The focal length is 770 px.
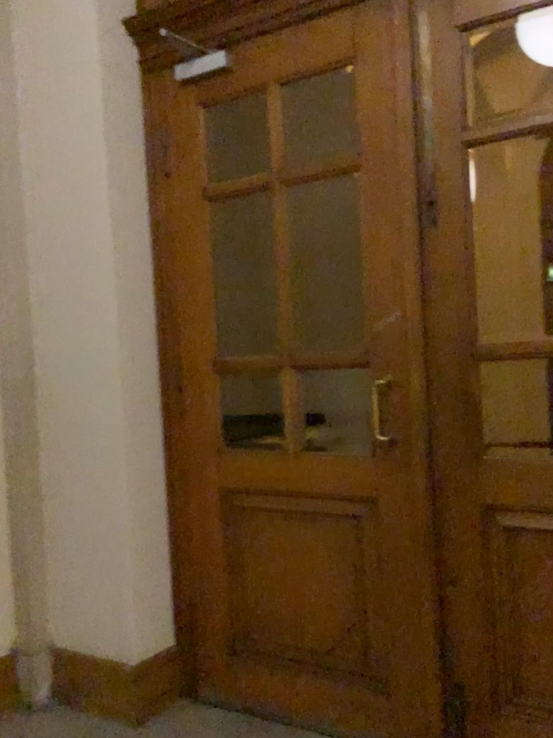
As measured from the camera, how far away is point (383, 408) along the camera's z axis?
2736 millimetres

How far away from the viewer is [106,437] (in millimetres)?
3139

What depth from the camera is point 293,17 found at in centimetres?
280

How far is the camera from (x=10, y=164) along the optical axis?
3253 mm

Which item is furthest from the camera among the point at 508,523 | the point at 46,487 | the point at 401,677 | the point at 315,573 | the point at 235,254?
the point at 46,487

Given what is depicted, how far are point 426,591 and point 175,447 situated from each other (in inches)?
47.4

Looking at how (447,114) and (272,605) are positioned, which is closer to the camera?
(447,114)

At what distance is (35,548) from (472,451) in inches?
75.5

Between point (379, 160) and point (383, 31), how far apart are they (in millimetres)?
435

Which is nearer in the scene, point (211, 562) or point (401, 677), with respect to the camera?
point (401, 677)

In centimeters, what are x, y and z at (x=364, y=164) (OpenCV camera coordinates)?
(31, -71, 269)

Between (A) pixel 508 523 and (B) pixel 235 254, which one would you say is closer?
(A) pixel 508 523

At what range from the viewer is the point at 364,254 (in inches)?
106

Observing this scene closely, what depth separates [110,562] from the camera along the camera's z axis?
318 centimetres

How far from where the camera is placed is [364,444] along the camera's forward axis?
2720 millimetres

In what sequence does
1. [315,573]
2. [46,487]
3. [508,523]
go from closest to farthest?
1. [508,523]
2. [315,573]
3. [46,487]

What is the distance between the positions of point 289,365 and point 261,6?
1334 mm

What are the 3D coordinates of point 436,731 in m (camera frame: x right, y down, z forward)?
(0.55, 1.23, 2.63)

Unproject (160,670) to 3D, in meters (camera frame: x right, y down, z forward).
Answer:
(-0.48, 1.24, 3.17)

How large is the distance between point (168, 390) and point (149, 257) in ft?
1.87

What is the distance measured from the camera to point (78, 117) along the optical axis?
311 cm

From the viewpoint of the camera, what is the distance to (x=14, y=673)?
3264 millimetres

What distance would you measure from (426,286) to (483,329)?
0.80 feet
